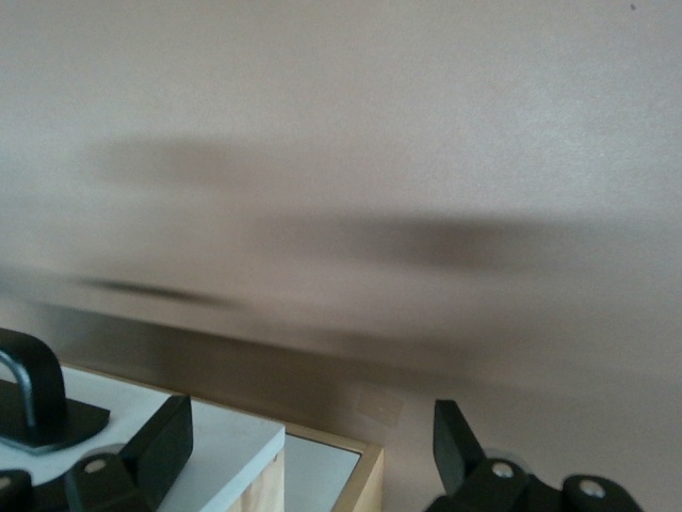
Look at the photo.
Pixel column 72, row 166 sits 13.6 inches from the camera.
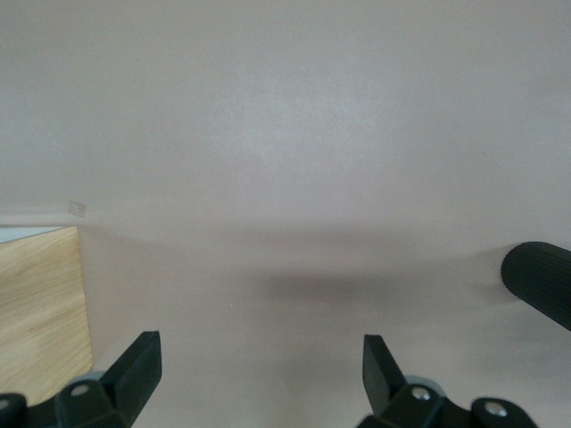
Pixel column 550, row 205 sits 20.7 inches from the camera.
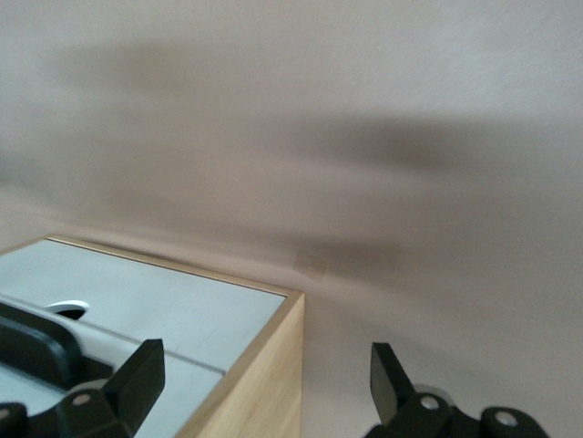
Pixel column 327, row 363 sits 13.3 inches from the camera.
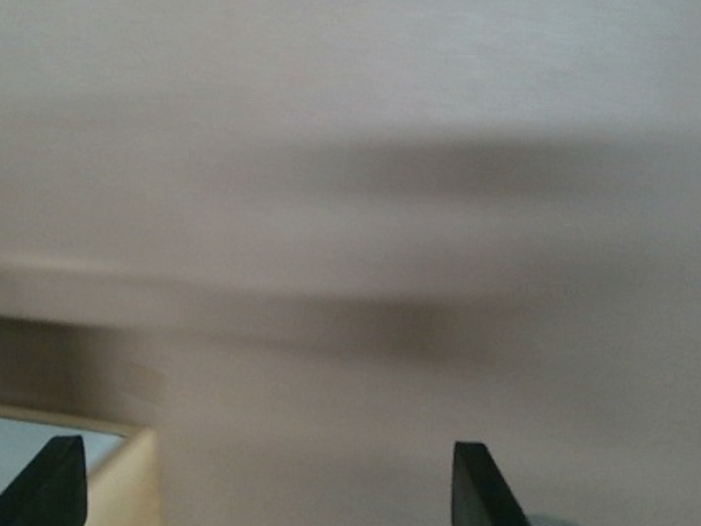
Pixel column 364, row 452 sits 14.2 inches from the camera.
